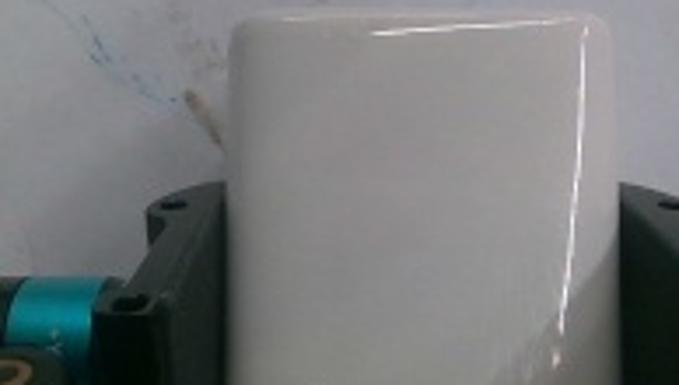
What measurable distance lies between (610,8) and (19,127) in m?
0.099

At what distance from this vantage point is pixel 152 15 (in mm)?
127

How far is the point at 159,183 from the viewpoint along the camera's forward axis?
0.121 m

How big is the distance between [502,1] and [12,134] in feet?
0.272

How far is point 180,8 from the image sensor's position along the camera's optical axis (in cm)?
12.7

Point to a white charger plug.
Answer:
(421,243)

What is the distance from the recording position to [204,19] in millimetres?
127

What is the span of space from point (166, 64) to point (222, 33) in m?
0.011

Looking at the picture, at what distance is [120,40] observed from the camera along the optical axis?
126 millimetres

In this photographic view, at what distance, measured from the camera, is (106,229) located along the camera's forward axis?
12.0 cm

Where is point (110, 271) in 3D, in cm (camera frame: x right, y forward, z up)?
(-3.6, 11.9, -1.2)

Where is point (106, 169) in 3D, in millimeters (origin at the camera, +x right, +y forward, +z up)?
(-37, 122, 4)

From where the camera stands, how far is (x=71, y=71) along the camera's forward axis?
12.5cm

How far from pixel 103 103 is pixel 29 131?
13mm

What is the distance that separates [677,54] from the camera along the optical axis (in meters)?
0.124
